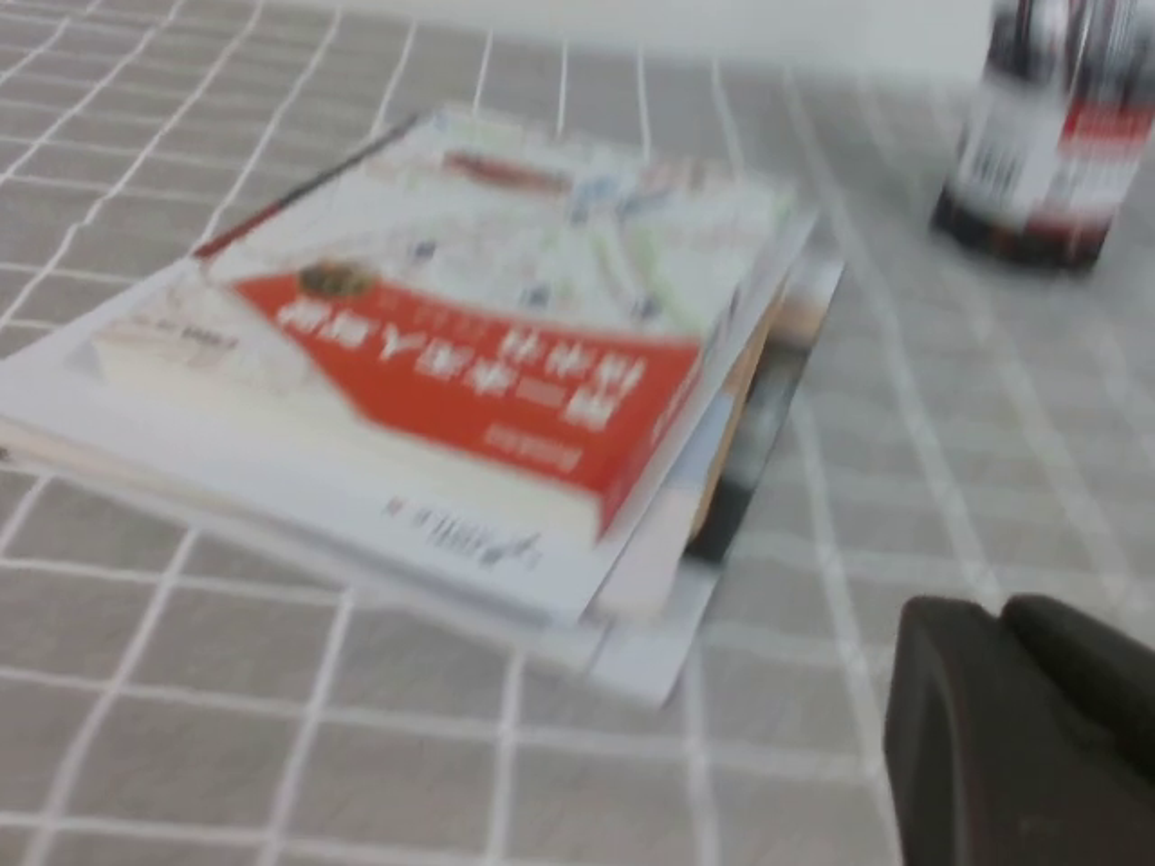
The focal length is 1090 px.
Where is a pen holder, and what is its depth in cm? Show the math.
Pixel: (1045, 134)
Edge pixels: (973, 102), (1141, 151)
Size in the image = √((1141 - 973)² + (151 - 102)²) = 175 px
True size ≈ 7.7 cm
Distance from the camera = focal length × true size / size in the image = 1090 × 7.7 / 175 = 48.0 cm
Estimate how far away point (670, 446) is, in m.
0.356
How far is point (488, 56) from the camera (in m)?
0.703
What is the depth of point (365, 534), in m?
0.315
